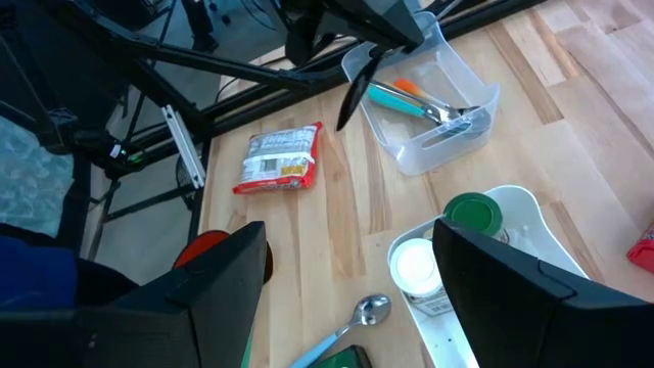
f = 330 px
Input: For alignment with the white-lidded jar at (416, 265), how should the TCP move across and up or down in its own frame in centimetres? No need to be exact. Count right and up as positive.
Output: [6, -10]
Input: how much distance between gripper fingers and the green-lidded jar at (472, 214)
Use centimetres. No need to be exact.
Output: 19
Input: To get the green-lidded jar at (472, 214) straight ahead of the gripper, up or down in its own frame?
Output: down
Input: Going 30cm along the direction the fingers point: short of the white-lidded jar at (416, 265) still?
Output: no
